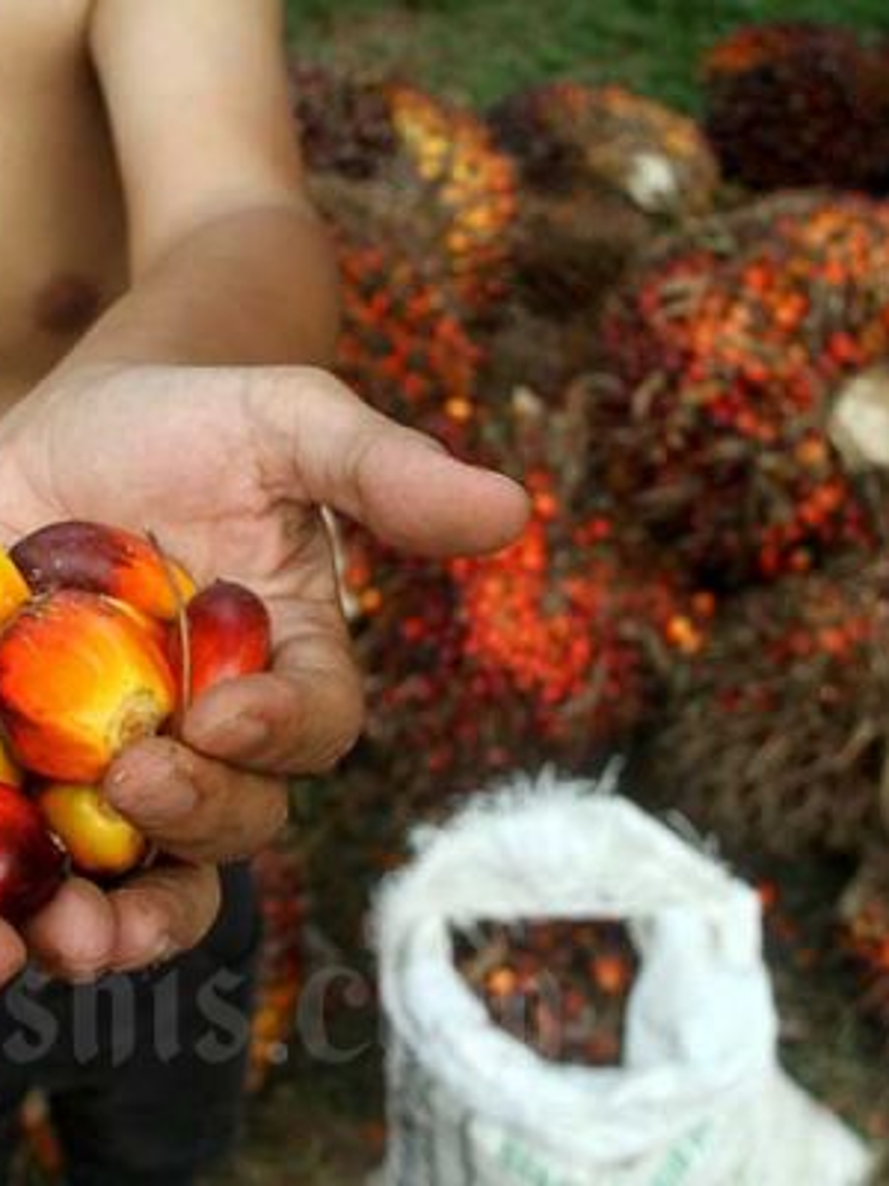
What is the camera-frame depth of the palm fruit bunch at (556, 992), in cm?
246.7
